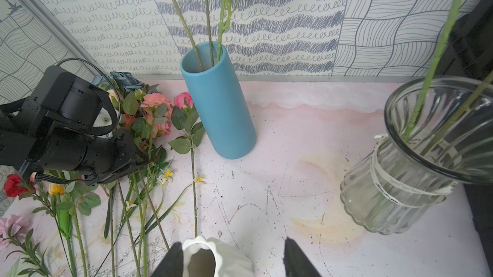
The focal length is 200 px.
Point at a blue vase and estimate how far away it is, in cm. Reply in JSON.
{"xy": [214, 89], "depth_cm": 28.8}
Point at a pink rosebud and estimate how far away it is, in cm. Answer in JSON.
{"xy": [182, 101], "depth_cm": 50.3}
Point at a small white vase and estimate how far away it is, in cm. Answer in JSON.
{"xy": [218, 272], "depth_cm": 17.6}
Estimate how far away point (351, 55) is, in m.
0.454
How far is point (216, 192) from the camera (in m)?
0.410
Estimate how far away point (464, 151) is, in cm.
18.5
